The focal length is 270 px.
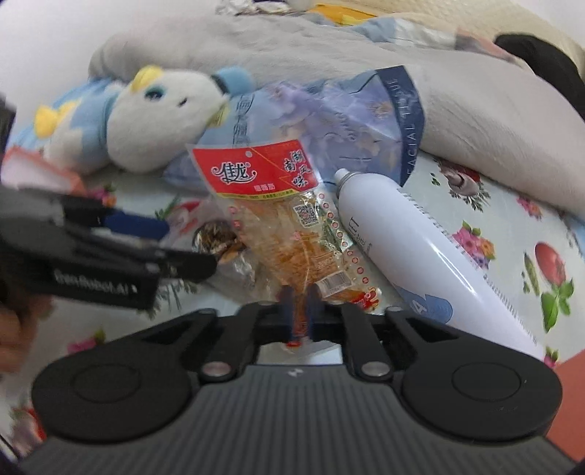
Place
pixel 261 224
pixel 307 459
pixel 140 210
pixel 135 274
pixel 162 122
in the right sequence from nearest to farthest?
pixel 307 459
pixel 135 274
pixel 261 224
pixel 162 122
pixel 140 210

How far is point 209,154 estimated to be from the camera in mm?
168

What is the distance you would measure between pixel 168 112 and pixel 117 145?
63mm

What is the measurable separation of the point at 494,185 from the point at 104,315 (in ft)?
1.59

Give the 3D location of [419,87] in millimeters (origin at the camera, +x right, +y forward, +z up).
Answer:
(119, 220, 134)

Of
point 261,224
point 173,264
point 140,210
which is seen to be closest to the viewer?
point 173,264

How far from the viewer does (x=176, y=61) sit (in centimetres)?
38.0

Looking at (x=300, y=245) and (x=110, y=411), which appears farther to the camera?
(x=300, y=245)

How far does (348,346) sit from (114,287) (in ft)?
0.31

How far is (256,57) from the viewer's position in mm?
361

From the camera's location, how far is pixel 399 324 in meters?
0.08

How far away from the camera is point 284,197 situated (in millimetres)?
172

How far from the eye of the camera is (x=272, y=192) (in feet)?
0.56

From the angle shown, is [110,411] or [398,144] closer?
[110,411]

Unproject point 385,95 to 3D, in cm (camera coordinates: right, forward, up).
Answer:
(8.5, 22.8, 12.4)

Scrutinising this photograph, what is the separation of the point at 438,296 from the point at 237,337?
144mm

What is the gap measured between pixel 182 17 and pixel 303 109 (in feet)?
1.77

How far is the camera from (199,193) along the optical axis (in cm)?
26.4

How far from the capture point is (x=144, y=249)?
0.13 metres

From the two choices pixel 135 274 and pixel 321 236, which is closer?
pixel 135 274

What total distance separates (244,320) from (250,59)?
1.332 ft

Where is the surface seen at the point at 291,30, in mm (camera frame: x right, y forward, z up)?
(-11, 481, 426)

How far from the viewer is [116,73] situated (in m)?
0.47
